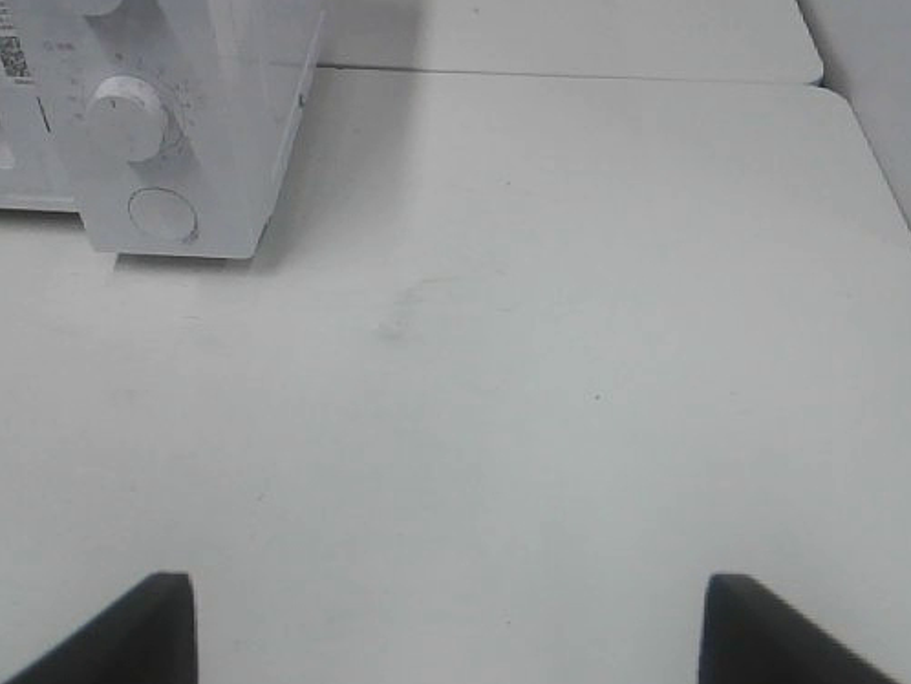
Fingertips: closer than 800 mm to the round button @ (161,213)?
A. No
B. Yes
B. Yes
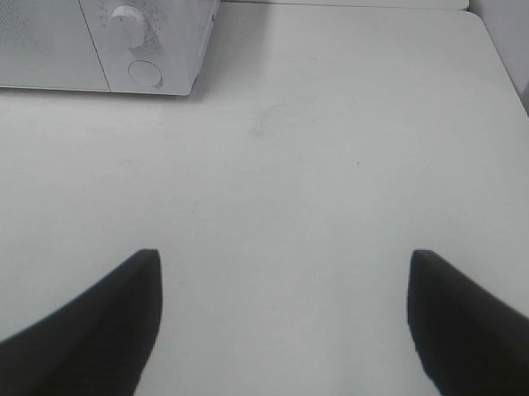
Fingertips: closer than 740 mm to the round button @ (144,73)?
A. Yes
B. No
A. Yes
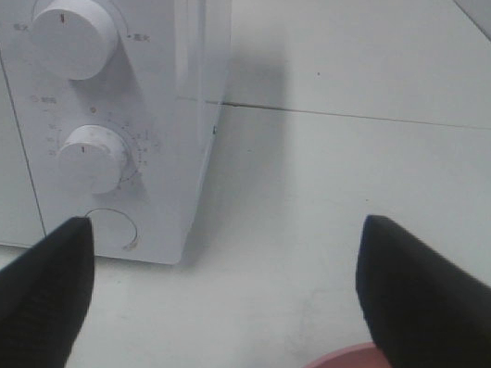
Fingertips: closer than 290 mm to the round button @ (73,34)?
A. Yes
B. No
A. Yes
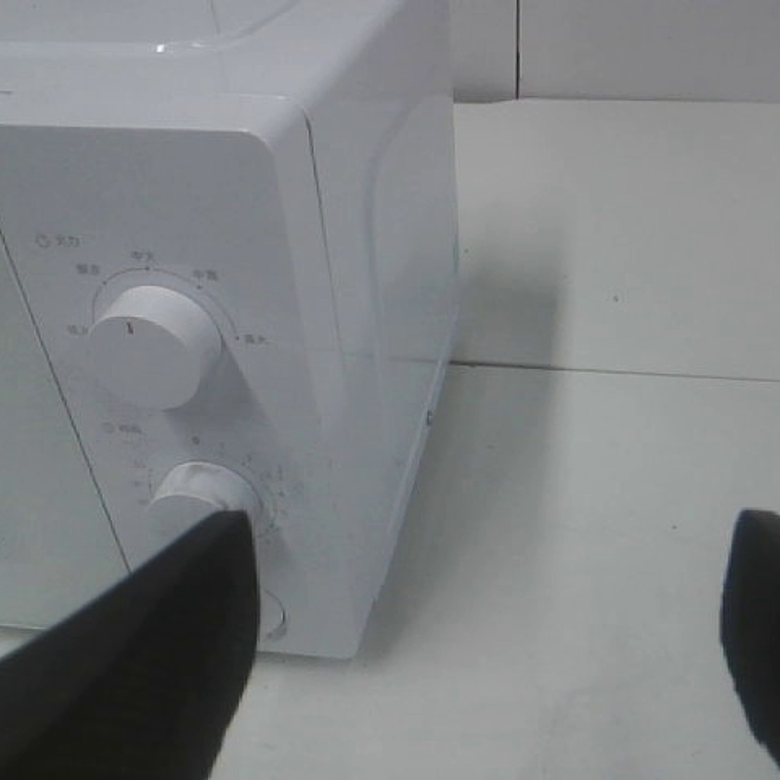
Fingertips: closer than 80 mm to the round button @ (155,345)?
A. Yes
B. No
B. No
